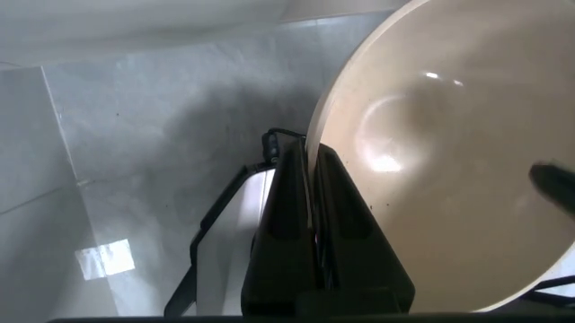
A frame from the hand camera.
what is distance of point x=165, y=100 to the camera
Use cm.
61.8
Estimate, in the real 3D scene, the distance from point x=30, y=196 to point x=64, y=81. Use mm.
240
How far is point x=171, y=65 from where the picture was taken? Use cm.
60.6
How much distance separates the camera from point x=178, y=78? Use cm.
61.3
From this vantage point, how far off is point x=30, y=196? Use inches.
19.0
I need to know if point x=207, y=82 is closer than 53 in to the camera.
Yes
